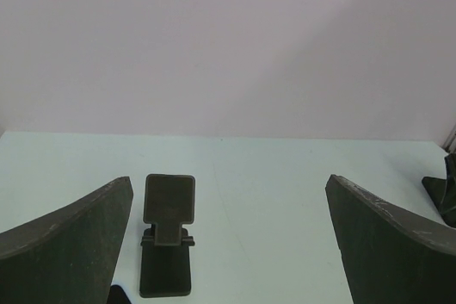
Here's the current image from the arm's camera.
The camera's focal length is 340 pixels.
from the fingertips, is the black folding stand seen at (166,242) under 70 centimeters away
yes
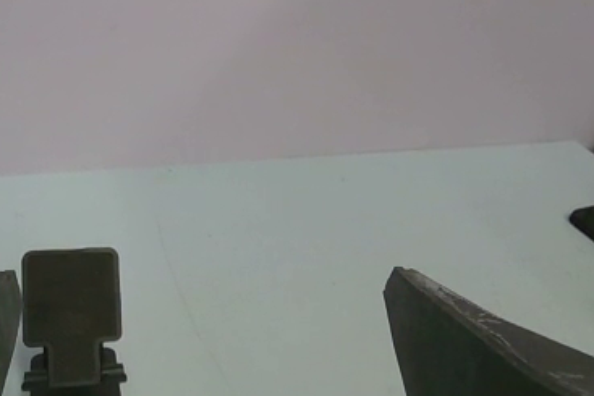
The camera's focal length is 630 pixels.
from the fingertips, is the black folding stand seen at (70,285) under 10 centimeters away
no
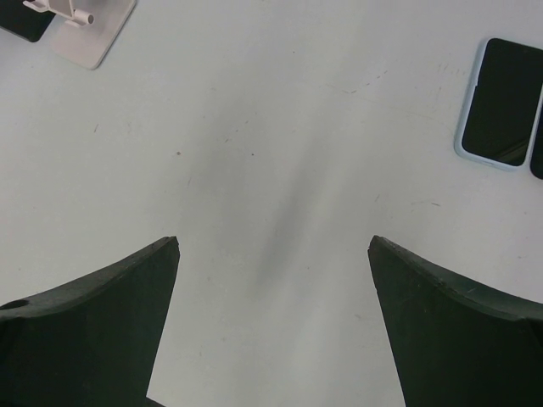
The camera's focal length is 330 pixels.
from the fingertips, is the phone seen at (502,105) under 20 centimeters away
no
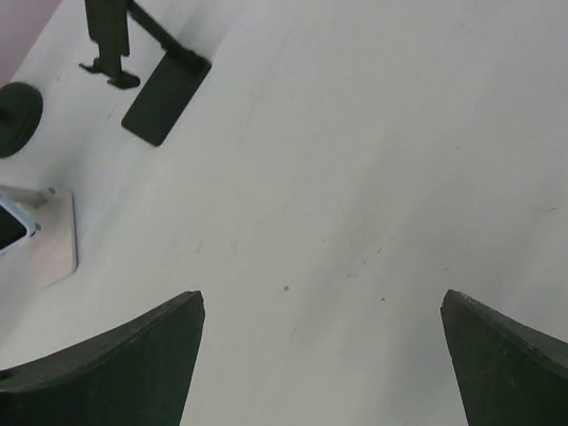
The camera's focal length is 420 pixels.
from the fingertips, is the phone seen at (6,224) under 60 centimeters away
yes
